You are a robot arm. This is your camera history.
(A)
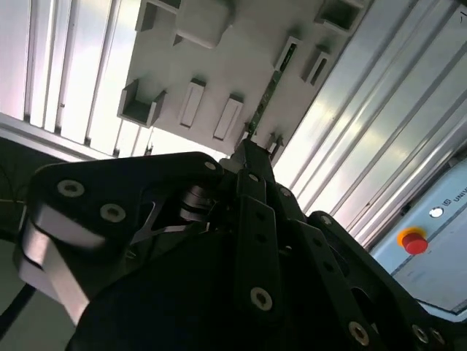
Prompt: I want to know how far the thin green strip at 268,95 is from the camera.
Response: ~13.1 inches.

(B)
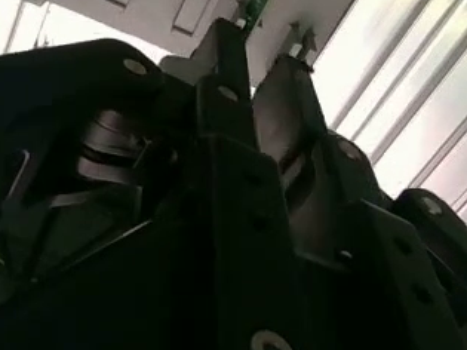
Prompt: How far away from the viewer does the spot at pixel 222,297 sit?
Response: ~2.8 inches.

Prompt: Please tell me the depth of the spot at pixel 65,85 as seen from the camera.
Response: ~3.9 inches.

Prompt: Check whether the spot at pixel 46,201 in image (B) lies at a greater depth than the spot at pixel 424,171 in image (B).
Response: Nope.

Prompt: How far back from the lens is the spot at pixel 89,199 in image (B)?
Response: ~4.3 inches.

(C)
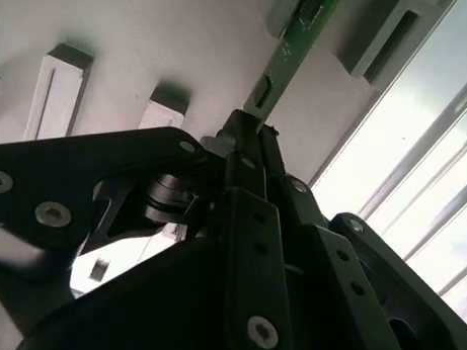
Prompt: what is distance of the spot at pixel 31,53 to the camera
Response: ~6.8 inches.

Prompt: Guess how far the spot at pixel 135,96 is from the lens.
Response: ~7.2 inches.

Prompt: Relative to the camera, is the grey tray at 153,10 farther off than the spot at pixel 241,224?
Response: Yep.

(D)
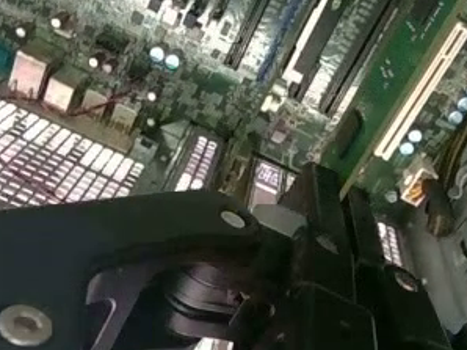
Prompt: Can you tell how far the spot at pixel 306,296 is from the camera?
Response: ~3.9 inches.

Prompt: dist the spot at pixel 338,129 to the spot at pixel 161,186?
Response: ~4.7 inches.

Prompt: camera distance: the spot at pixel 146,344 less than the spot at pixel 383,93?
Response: Yep.

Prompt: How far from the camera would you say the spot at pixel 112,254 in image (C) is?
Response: ~10.0 inches.

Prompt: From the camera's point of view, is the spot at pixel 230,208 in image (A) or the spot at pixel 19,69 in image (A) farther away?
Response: The spot at pixel 19,69 in image (A).

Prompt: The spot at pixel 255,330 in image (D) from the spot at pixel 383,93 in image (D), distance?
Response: ~10.6 inches.

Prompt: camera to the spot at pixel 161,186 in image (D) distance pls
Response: ~12.3 inches.

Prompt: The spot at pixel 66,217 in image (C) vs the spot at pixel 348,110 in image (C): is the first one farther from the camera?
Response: Nope.

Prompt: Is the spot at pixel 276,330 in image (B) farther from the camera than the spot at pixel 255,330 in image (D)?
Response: Nope.

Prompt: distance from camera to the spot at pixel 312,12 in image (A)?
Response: ~11.4 inches.

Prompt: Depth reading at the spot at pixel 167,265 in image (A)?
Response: ~2.8 inches.

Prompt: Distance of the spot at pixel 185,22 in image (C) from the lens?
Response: ~6.5 inches.

